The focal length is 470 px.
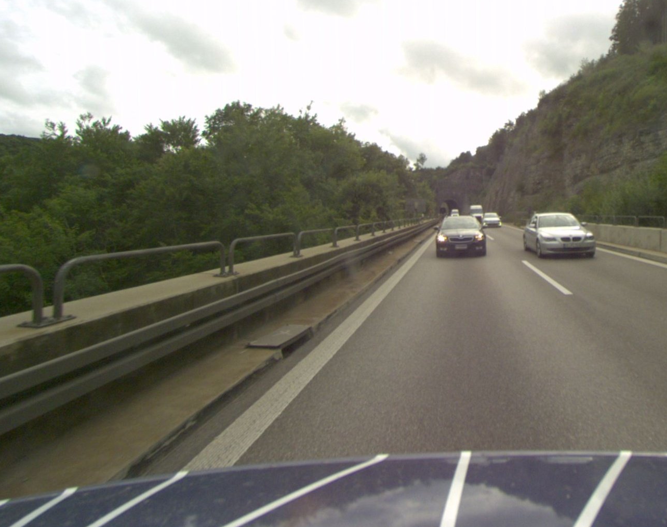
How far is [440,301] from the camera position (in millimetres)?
8841

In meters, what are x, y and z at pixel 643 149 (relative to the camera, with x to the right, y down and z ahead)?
(34.88, -12.61, 45.58)

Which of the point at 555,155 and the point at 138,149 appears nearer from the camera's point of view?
the point at 138,149

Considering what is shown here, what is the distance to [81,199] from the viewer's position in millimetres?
35891

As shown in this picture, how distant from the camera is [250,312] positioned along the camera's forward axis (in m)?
5.87

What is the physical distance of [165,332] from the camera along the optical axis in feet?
15.6

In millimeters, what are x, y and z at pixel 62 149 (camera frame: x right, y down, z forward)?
(-18225, -8337, 39779)

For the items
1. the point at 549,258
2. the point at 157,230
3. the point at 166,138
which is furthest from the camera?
the point at 166,138

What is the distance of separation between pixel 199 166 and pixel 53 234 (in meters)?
10.3

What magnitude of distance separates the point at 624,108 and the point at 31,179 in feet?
190

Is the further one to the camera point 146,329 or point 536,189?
point 536,189

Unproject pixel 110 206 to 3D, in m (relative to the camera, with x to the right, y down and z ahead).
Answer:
(-14.23, -4.09, 37.60)

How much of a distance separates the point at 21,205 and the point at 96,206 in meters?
4.89

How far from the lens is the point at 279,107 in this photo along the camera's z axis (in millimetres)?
58905

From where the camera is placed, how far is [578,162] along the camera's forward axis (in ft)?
191

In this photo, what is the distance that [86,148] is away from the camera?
41443mm

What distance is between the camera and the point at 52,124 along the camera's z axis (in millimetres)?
43940

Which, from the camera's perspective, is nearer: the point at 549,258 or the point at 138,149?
the point at 549,258

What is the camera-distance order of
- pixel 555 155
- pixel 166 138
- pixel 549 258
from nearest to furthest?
pixel 549 258 → pixel 166 138 → pixel 555 155

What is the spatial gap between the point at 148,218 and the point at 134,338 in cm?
2996

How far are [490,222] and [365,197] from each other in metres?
12.8

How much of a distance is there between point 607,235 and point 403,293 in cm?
1269

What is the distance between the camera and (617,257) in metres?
14.0
